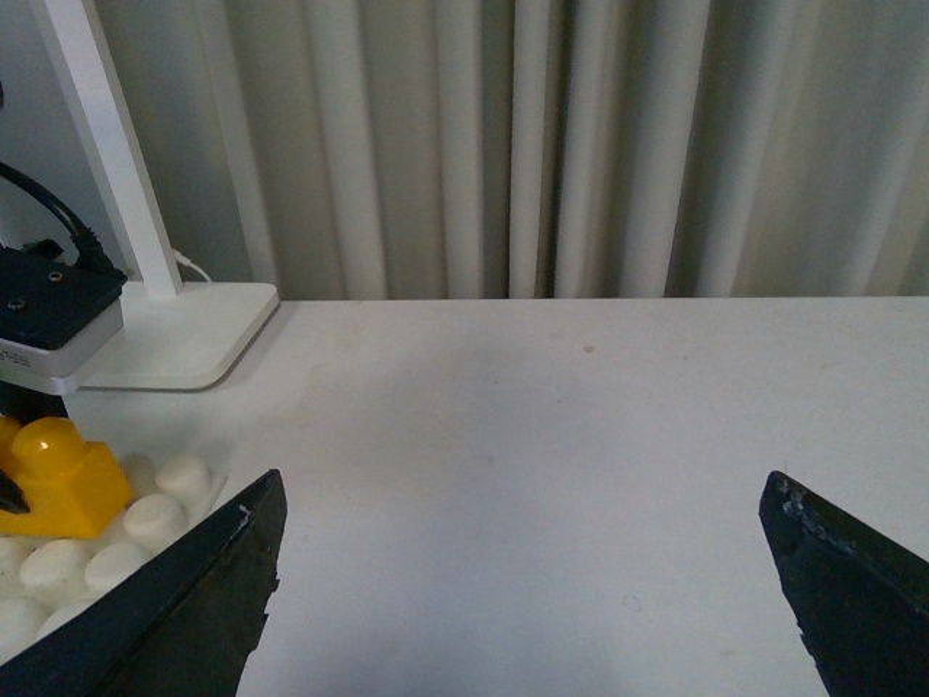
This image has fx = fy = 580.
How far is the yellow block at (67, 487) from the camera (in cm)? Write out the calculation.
Real size ~ 5.7 cm
Edge pixels: (64, 538), (73, 422)
Size in pixels = sqrt((73 - 64)**2 + (538 - 422)**2) = 116 px
Depth = focal length * real size / size in pixels = 580 * 5.7 / 116 = 28.5 cm
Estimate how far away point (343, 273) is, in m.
0.60
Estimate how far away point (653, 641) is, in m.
0.26
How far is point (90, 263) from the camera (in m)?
0.25
